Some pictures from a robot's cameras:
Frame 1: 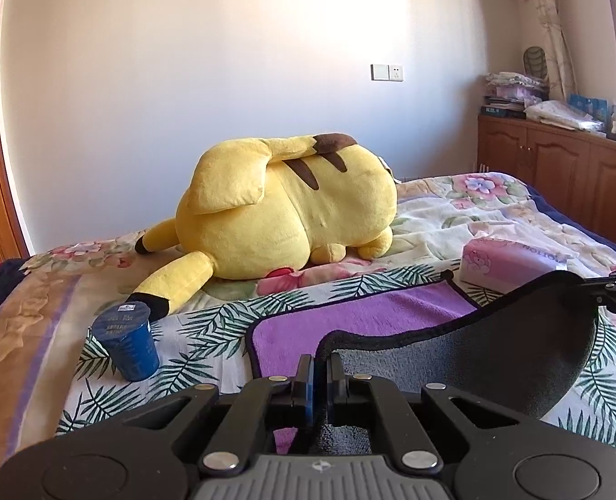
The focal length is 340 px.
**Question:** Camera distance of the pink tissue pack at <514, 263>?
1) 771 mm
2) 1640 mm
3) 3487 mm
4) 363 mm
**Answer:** 4)

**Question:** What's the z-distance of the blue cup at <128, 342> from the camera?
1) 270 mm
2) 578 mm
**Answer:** 1)

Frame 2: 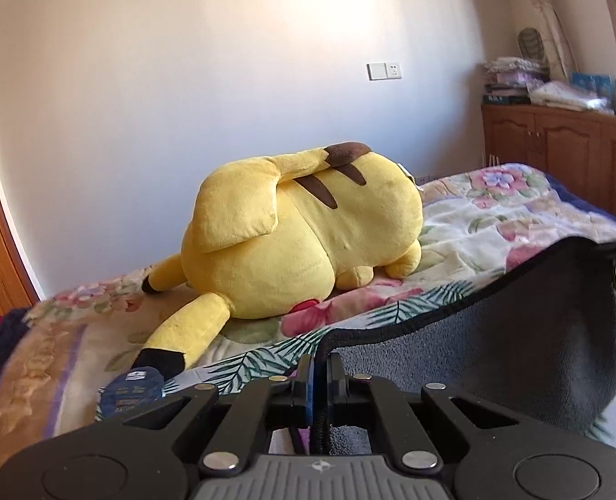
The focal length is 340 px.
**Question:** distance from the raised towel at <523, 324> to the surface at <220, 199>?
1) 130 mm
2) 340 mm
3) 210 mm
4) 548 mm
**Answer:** 2)

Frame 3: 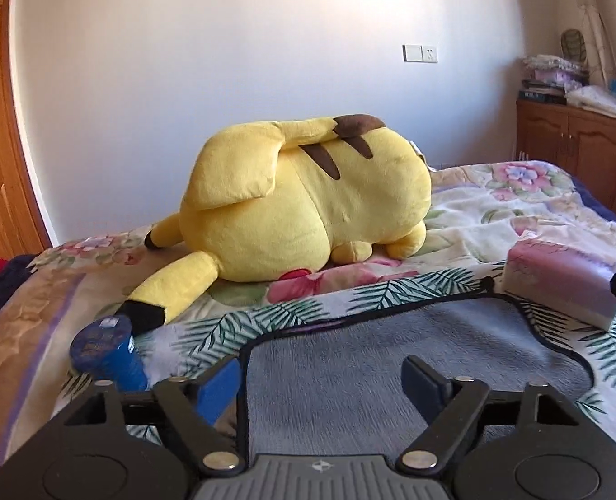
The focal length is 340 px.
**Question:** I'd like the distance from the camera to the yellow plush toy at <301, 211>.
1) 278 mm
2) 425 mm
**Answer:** 2)

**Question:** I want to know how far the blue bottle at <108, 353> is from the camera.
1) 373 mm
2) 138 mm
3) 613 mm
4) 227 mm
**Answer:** 4)

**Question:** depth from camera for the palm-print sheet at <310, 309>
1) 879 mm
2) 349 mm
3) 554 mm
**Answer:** 2)

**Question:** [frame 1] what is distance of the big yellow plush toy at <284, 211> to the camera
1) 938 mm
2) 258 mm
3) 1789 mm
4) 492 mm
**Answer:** 4)

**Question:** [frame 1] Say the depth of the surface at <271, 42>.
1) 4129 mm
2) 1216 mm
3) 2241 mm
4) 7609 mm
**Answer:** 2)

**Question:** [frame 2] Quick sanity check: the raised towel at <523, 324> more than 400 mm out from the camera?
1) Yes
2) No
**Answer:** 2)

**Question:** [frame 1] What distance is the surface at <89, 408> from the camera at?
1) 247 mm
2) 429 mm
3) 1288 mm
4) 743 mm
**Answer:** 1)

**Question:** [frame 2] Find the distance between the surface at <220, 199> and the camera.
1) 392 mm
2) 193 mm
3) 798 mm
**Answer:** 1)

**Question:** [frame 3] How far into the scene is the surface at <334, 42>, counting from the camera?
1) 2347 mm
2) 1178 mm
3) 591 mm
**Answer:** 2)

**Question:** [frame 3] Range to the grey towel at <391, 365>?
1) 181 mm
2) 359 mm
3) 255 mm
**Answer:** 3)

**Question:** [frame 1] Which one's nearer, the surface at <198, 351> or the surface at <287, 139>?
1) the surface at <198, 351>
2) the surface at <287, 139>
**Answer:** 1)

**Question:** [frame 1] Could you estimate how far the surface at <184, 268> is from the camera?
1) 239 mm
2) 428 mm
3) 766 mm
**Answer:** 2)

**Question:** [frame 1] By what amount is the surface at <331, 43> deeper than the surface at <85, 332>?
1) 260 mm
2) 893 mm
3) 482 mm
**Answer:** 2)

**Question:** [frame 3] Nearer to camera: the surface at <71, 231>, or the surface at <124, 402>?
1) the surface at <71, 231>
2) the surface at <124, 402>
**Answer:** 2)

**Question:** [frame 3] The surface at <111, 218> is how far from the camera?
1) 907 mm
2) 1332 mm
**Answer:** 2)

